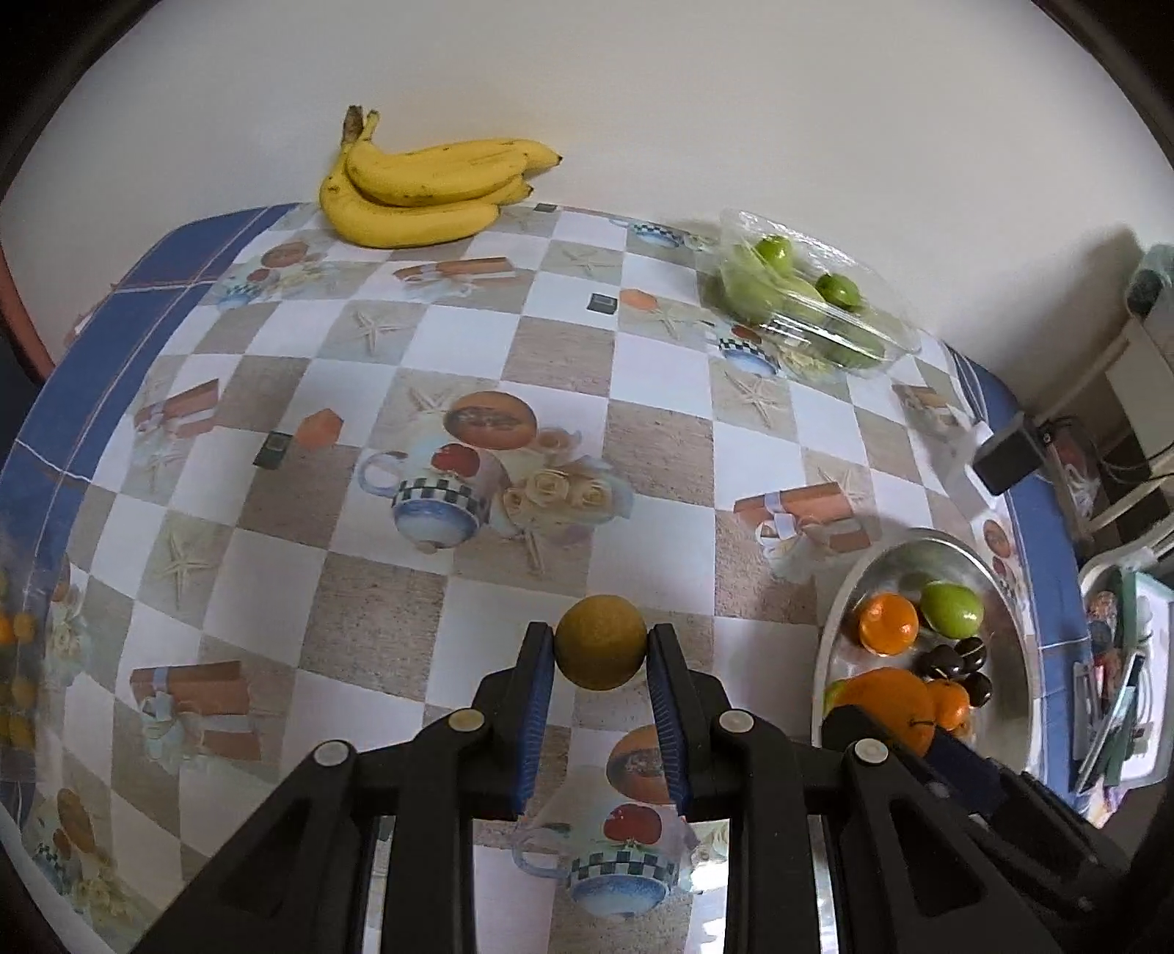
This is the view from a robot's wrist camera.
Dragging both straight at the camera, does the small yellow fruit near [601, 637] reach it before the orange near [886, 621]? Return JSON.
=> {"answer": "yes"}
Seen from the camera, does reaching the small yellow fruit near [601, 637] from its right put the hand between the orange near [886, 621] and the small yellow fruit near [601, 637]? Return JSON.
=> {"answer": "yes"}
Turn the photo upside down with a half-turn. Is the orange near [886, 621] then to the right or left of the small yellow fruit near [601, 637]? Return JSON.
=> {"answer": "left"}
Is a leftward sweep from the image centre the one that risks meeting the bowl near [907, 564]? Return JSON.
=> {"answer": "no"}
Suppose you list the objects from nearest to farthest relative to the camera. Is the orange near [886, 621] listed later than the small yellow fruit near [601, 637]? Return JSON.
=> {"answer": "yes"}
